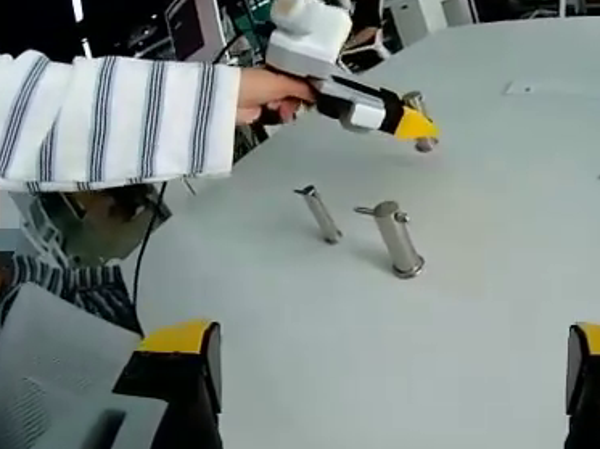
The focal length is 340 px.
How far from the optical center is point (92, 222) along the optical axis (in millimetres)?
3998

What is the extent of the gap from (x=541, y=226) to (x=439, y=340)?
12.7 centimetres

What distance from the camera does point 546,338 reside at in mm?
163

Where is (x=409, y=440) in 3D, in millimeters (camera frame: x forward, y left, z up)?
(165, -55, -129)

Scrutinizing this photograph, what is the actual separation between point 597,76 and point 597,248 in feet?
1.200

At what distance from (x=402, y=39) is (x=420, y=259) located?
3.691 metres

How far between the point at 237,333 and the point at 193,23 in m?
0.772

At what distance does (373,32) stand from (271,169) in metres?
1.926

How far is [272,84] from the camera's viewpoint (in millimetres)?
286

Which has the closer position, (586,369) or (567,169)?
(586,369)

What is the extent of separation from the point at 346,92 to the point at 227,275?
0.236m

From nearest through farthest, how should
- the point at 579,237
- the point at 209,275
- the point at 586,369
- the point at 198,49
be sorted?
the point at 586,369 → the point at 579,237 → the point at 209,275 → the point at 198,49

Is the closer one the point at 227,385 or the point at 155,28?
the point at 227,385

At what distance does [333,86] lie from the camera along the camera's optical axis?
287mm

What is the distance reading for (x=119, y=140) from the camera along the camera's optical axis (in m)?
0.248

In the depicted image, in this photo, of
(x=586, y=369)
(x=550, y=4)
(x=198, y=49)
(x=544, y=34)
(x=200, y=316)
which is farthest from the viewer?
(x=550, y=4)

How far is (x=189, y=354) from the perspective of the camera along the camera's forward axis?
0.320ft

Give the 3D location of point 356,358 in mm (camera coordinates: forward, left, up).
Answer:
(230, -36, -96)

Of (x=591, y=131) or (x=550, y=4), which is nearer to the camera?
(x=591, y=131)

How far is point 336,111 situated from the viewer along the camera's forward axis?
29.8 cm

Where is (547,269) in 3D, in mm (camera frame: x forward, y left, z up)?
(196, -172, -38)

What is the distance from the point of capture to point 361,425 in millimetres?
188

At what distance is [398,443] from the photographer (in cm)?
16.7
